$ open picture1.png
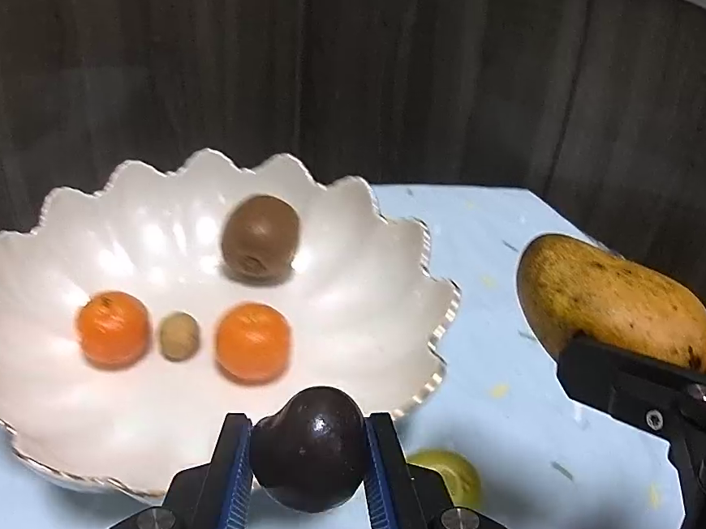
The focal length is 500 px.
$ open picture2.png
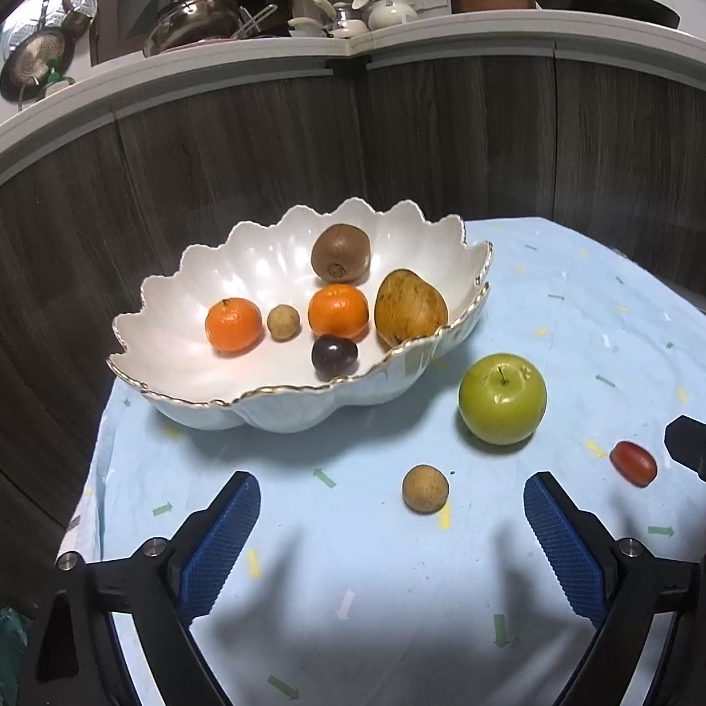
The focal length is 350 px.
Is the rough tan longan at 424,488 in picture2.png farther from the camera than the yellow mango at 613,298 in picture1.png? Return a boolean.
True
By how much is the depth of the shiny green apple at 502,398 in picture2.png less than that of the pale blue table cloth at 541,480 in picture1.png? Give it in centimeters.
8.1
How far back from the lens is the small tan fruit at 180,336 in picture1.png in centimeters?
28.6
